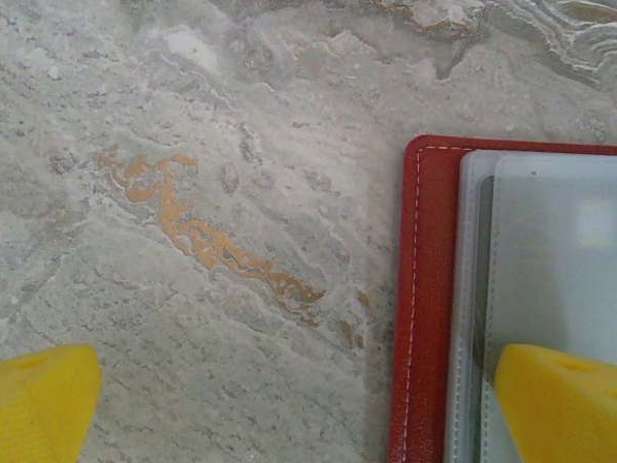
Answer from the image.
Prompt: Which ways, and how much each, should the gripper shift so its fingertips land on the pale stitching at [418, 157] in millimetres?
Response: right 31 millimeters, up 40 millimeters, forward 33 millimeters

